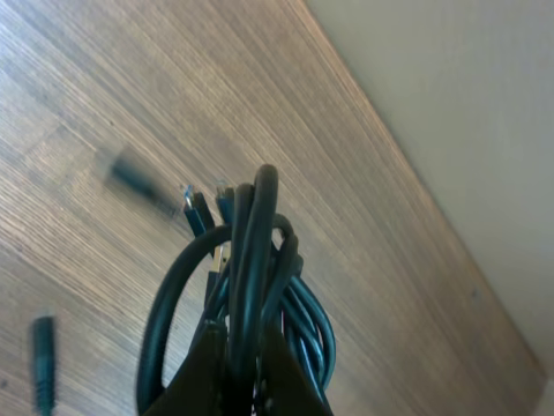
Of the two, pixel [354, 44] and pixel [446, 334], which is closest to the camera?
1: pixel [446, 334]
2: pixel [354, 44]
Answer: 2
Which is the closer of the two, pixel [502, 50] or pixel [59, 111]?
1: pixel [502, 50]
2: pixel [59, 111]
Answer: 2
What's the depth of pixel [338, 331] in this frame?
1: 0.485 m
2: 0.209 m
3: 0.138 m
4: 0.319 m
Answer: 1
what is the distance from camera to pixel [552, 344] minus the distance to pixel [99, 114]
1: 0.394 m
2: 0.271 m
Answer: 1
need distance pixel [552, 344] to pixel [99, 114]
1: 0.824 m
2: 0.438 m
Answer: 1
Compute the norm of the vector from pixel [338, 331] to pixel [502, 50].
1: 0.349 m
2: 0.188 m
Answer: 1
